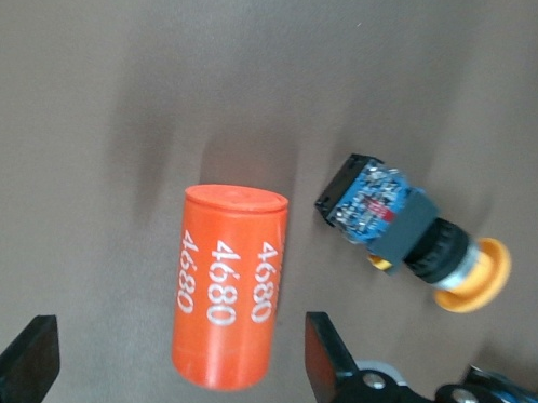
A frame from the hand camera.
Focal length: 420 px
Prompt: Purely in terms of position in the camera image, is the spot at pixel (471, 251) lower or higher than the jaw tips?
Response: Higher

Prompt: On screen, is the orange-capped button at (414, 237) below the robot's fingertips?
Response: No

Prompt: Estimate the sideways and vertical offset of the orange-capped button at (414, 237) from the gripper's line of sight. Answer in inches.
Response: Right by 3.9 in, then up by 1.2 in

